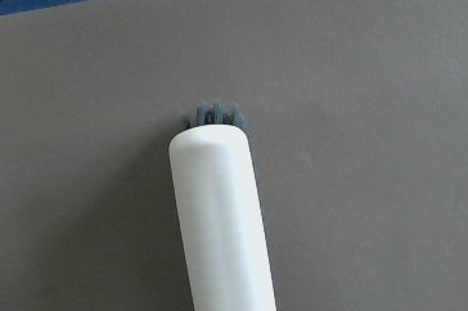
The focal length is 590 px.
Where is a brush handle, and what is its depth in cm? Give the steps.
Pixel: (214, 180)
Endpoints: (188, 272), (267, 259)
Span in pixels = sqrt((267 - 188)**2 + (272 - 259)**2) = 80 px
Real span ~ 4.0 cm
Depth = focal length * real span / span in pixels = 590 * 4.0 / 80 = 29.5 cm
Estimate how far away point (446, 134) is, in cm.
32.7
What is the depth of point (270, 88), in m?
0.34
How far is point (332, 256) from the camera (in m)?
0.34
